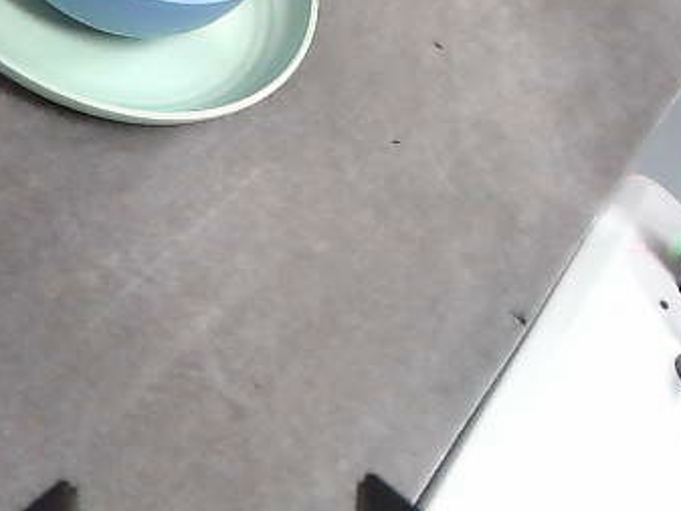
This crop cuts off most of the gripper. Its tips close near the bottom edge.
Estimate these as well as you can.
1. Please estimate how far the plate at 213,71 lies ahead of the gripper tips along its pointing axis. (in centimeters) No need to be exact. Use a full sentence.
Along where the gripper points, the separation between its tips and the plate at 213,71 is 33 cm.
